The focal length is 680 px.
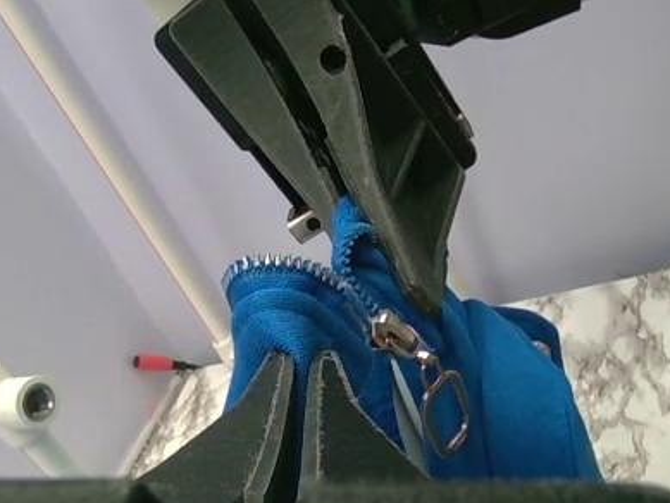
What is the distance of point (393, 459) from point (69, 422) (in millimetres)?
857

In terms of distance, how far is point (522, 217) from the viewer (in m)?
0.832

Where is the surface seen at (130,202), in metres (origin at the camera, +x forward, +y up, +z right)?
(0.872, 0.063, -0.264)

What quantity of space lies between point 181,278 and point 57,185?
8.35 inches

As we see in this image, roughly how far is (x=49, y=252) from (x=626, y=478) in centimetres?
72.9

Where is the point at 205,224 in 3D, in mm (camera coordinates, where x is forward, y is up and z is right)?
(933, 36, -178)

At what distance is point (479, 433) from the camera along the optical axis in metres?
0.190

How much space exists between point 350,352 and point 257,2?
0.117 metres

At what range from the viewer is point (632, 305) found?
759 mm

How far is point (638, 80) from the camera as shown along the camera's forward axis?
2.359 ft

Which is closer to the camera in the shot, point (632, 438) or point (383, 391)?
point (383, 391)

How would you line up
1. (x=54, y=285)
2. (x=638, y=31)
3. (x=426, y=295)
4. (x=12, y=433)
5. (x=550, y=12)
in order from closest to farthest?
1. (x=426, y=295)
2. (x=550, y=12)
3. (x=12, y=433)
4. (x=638, y=31)
5. (x=54, y=285)

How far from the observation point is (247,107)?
214mm

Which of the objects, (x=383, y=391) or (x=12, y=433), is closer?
(x=383, y=391)

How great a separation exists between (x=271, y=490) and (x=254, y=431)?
0.067 feet

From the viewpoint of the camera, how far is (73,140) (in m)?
0.897

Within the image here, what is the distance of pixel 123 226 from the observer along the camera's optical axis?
956 millimetres

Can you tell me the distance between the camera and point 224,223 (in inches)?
36.46

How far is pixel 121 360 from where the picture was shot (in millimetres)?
958

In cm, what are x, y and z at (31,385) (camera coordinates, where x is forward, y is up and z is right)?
(48.5, -9.7, -22.1)

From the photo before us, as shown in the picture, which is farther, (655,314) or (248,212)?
(248,212)

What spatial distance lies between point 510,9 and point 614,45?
0.471 m

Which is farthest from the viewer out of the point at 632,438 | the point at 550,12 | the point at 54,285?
the point at 54,285
